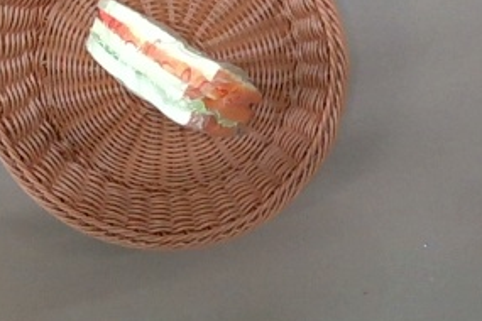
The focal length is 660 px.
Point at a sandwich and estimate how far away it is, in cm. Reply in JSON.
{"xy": [173, 66], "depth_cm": 45.5}
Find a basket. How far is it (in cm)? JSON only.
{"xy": [34, 147], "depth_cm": 54.8}
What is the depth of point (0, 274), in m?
0.618
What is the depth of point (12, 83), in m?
0.536
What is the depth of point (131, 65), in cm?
48.5
